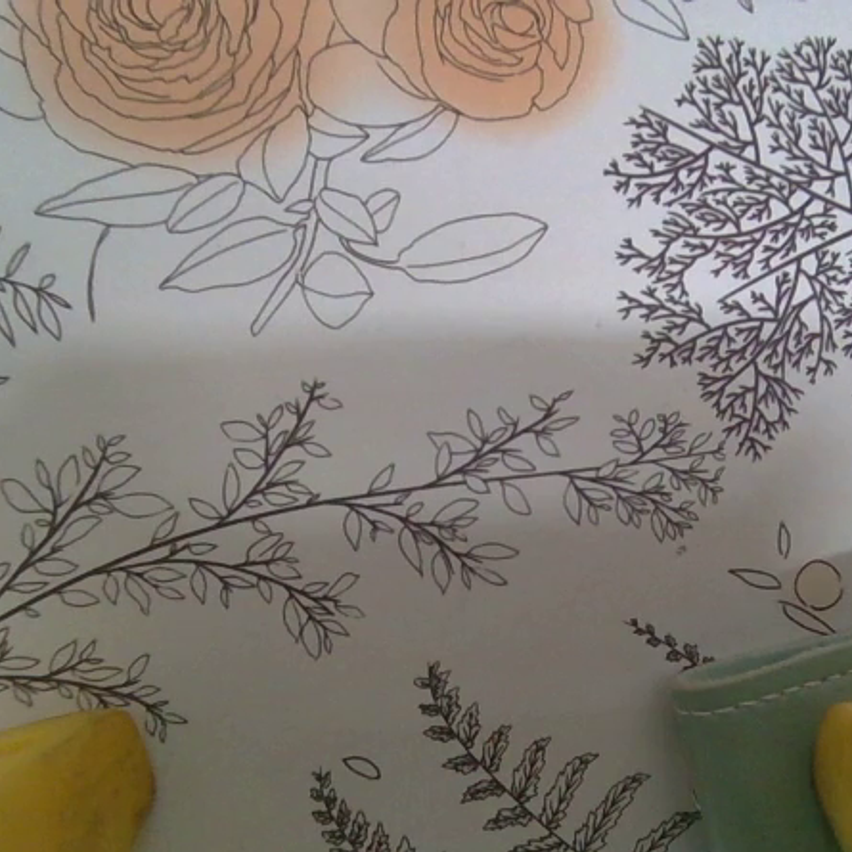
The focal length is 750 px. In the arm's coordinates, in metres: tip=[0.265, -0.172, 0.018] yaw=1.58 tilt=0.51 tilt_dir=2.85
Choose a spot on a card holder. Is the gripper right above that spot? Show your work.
Card holder: pixel (761, 755)
Spot straight below the gripper: (495, 718)
Gap right in the image ≈ 0.032 m
Gap up in the image ≈ -0.003 m
Image right, in the arm's axes = (cos(yaw), sin(yaw)) = (cos(1.58), sin(1.58)) = (-0.009, 1.000)
Image up, in the arm's axes = (-sin(yaw), cos(yaw)) = (-1.000, -0.009)
Move = gap right * image right + gap up * image up = 0.032 * (-0.009, 1.000) + (-0.003) * (-1.000, -0.009) = (0.003, 0.032) m
New position = tip + move = (0.265, -0.172) + (0.003, 0.032) = (0.268, -0.140) m
Distance to move = sqrt(0.003^2 + 0.032^2) = 0.032 m
Lined up (within 0.02 m)? 0.032 >= 0.02, so no
